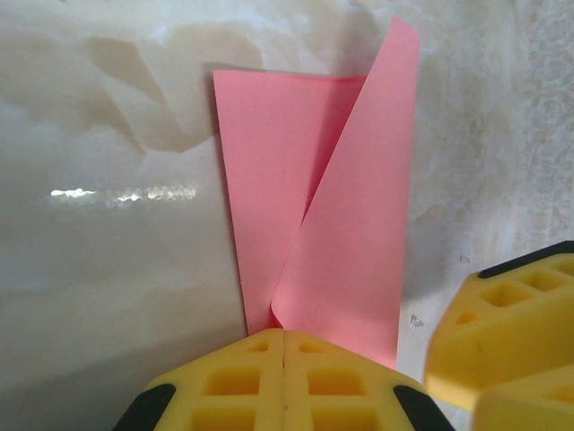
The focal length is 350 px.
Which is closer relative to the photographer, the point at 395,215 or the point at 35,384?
the point at 35,384

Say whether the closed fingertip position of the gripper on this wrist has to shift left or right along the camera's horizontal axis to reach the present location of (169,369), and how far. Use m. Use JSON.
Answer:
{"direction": "left", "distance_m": 0.025}

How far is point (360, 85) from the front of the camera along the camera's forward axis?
11.1 cm

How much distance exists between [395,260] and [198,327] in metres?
0.08

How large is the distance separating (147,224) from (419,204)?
11.2cm

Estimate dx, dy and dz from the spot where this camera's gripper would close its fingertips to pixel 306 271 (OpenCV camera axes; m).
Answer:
(0.006, -0.019, 0.006)

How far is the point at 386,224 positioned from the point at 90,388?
0.318 ft

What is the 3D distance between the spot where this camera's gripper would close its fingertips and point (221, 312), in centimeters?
2.1

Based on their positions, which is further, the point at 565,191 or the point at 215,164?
the point at 565,191

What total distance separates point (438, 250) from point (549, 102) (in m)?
0.21

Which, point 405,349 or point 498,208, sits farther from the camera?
point 498,208

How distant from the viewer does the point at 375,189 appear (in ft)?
0.38

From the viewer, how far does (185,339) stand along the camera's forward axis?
0.258ft

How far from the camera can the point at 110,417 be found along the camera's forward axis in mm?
69

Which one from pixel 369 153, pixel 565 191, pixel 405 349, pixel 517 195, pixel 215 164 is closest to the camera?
pixel 215 164

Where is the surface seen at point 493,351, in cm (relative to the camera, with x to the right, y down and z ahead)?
(4.8, 3.0, 7.9)

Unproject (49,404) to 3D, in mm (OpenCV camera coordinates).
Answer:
(-41, 33, 62)

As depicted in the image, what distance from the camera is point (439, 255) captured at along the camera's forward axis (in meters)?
0.16

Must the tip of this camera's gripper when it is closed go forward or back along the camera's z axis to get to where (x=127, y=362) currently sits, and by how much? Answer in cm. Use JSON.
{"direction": "back", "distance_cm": 2.3}

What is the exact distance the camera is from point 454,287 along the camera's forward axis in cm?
17.6

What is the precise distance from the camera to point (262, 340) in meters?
0.08

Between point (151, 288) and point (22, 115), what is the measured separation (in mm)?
38

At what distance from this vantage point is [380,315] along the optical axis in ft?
0.41

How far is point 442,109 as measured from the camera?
0.15 meters

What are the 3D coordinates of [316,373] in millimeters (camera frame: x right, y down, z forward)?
(7, 31, 70)

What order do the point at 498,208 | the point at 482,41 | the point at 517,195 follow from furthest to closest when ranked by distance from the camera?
the point at 517,195 > the point at 498,208 > the point at 482,41

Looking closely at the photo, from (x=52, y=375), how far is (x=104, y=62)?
5.6cm
